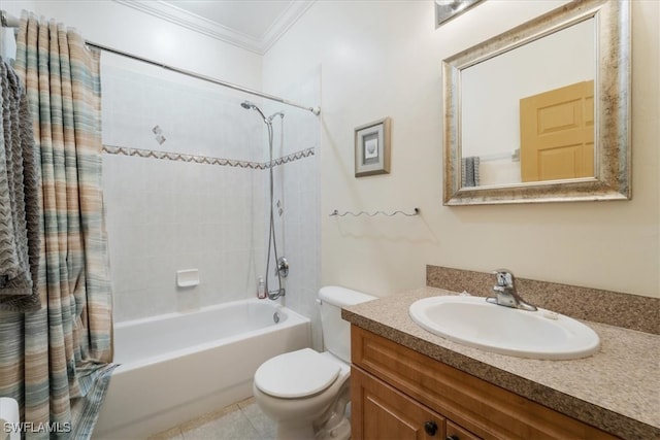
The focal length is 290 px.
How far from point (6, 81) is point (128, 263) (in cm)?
135

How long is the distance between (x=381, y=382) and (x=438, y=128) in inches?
41.1

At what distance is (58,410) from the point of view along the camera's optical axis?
1.22 metres

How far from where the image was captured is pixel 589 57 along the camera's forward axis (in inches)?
34.6

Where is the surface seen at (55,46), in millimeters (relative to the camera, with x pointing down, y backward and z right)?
(-812, -1344, -1288)

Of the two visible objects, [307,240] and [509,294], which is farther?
[307,240]

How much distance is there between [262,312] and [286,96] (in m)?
1.84

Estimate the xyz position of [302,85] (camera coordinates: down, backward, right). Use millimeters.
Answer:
(-1014, -2152, -205)

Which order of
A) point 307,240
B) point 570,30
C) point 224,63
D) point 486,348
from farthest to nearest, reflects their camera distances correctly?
point 224,63
point 307,240
point 570,30
point 486,348

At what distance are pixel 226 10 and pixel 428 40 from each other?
173 centimetres

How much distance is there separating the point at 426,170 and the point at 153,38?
2.29 m

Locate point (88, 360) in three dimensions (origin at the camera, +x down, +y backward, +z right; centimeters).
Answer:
(68, -139, -118)

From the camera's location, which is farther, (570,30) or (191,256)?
(191,256)

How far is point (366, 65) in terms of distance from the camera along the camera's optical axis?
1617 millimetres

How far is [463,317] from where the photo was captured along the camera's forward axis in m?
1.04

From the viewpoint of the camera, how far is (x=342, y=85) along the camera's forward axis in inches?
70.3

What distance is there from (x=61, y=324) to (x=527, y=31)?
2169mm

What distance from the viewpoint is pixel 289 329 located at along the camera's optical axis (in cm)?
198

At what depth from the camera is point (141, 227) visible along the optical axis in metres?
2.12

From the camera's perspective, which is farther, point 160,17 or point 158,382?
point 160,17

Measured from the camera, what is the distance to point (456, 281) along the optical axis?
120 centimetres

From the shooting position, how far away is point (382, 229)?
1.55 metres

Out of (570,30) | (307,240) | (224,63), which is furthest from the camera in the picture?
(224,63)
